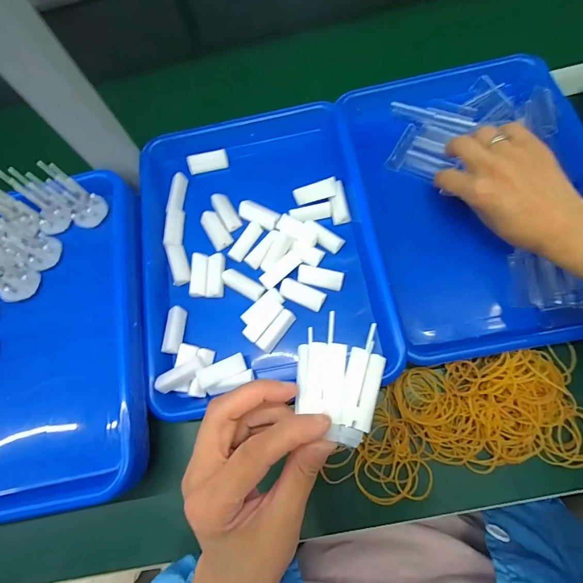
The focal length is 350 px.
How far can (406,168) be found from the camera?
16.06 inches

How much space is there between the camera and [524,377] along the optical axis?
0.301 m

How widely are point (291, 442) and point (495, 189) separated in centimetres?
27.4

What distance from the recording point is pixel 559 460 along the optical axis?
11.87 inches

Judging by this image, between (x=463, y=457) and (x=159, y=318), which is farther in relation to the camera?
(x=159, y=318)

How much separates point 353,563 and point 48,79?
1.673ft

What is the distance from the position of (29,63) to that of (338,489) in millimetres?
448

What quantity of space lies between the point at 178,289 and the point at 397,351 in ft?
0.793

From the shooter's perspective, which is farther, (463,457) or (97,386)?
(97,386)

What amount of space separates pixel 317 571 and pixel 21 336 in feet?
1.244

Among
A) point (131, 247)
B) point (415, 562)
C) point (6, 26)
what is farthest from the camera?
point (131, 247)

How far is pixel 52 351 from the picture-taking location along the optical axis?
15.44 inches

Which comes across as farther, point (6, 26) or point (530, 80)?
point (530, 80)

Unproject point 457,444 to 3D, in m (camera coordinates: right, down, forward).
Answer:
(0.145, 0.134, 0.309)

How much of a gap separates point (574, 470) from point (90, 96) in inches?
22.10

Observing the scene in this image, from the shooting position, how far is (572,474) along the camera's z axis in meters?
0.301

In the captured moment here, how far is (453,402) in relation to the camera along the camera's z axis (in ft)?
1.036

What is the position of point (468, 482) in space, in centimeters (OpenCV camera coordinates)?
(16.0, 17.3, 32.1)

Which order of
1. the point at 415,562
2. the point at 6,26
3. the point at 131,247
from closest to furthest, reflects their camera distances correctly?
the point at 6,26 < the point at 415,562 < the point at 131,247

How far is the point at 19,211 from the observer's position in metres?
0.390

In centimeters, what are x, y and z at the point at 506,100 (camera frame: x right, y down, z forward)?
(24.0, -21.3, 39.6)

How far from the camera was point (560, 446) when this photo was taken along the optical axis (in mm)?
302

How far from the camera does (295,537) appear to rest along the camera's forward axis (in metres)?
0.204
